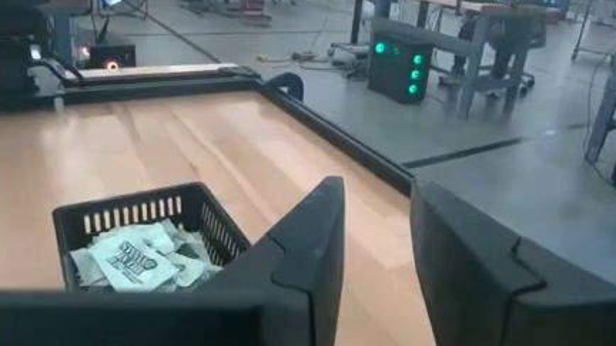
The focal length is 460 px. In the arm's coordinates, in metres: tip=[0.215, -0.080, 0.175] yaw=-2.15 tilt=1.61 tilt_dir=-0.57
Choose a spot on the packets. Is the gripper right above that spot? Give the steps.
Packets: at (137, 259)
Where the gripper would land: below the picture
Offset right in the picture ≈ -0.126 m
Offset up in the picture ≈ 0.158 m
Picture right, in the arm's axes = (cos(yaw), sin(yaw)) = (cos(-2.15), sin(-2.15)) = (-0.547, -0.837)
Picture up, in the arm's axes = (-sin(yaw), cos(yaw)) = (0.837, -0.547)
Move = offset right × picture right + offset up × picture up = -0.126 × (-0.547, -0.837) + 0.158 × (0.837, -0.547) = (0.201, 0.019) m
Target = tip + move = (0.215, -0.080) + (0.201, 0.019) = (0.416, -0.061) m
Length of the move = √(0.201² + 0.019²) = 0.202 m
Lined up (within 0.02 m)? 0.202 ≥ 0.02, so no
